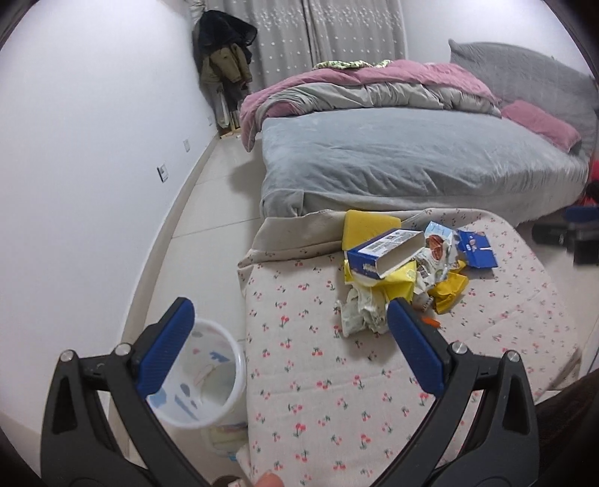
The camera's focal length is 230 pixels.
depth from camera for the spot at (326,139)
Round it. It's roughly 49 centimetres from the lens.
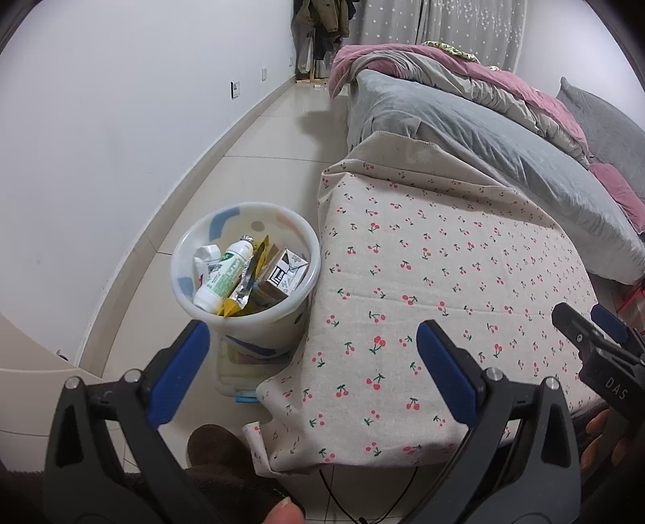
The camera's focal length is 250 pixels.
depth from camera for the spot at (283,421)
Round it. It's roughly 20 centimetres from the lens.
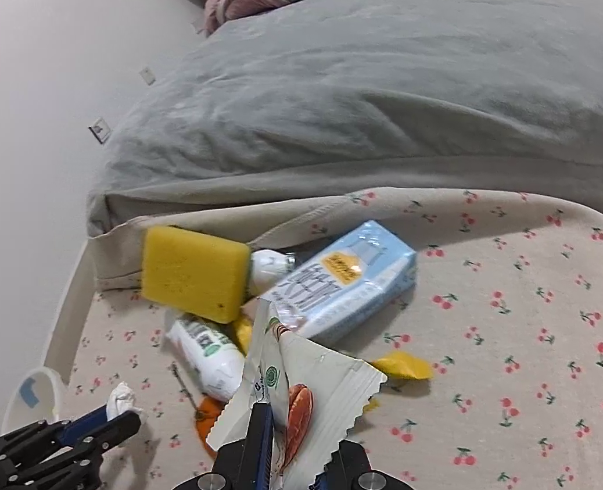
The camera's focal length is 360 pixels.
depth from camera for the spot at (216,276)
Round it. It's roughly 25 centimetres from the lens.
